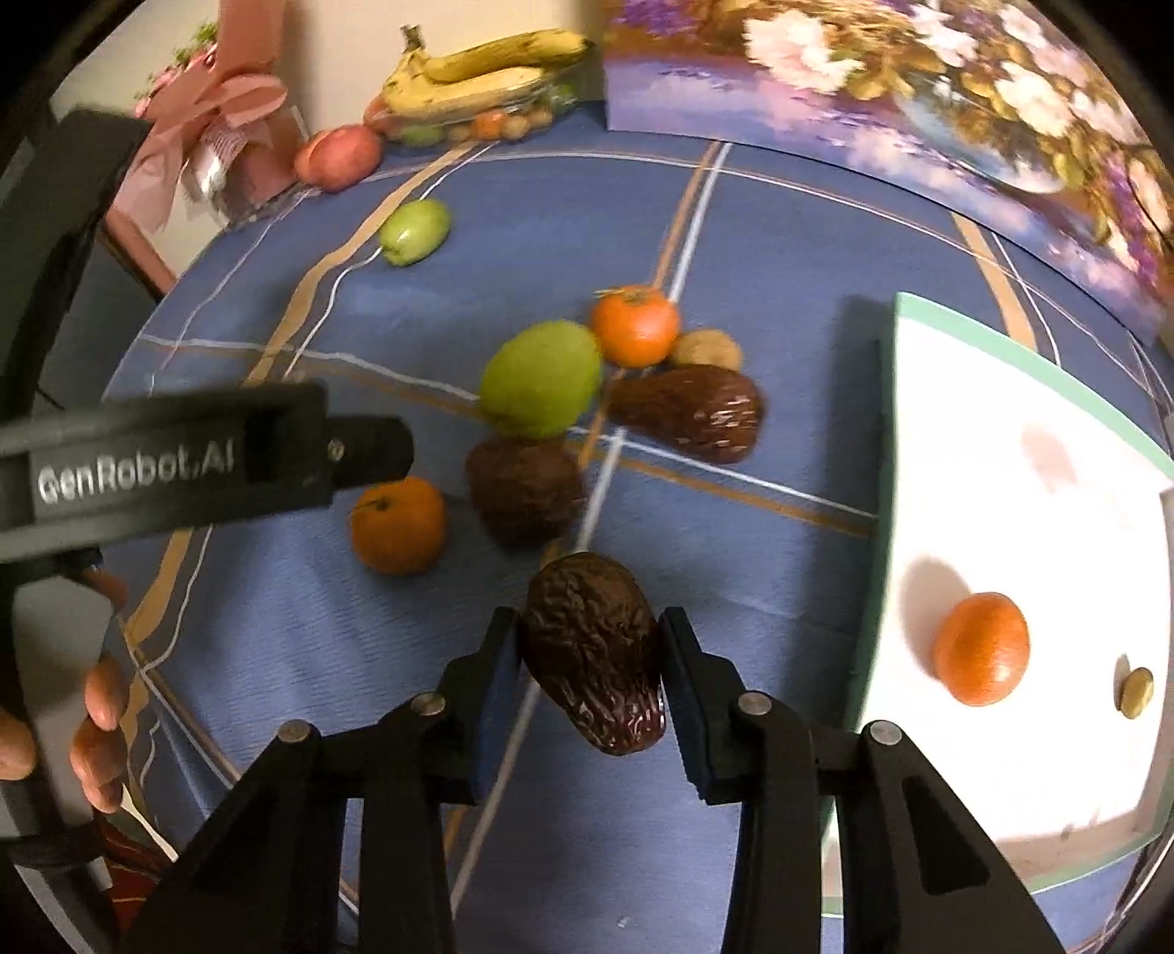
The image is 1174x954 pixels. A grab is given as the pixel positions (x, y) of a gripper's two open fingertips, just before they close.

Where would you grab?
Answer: [[456, 435], [612, 443]]

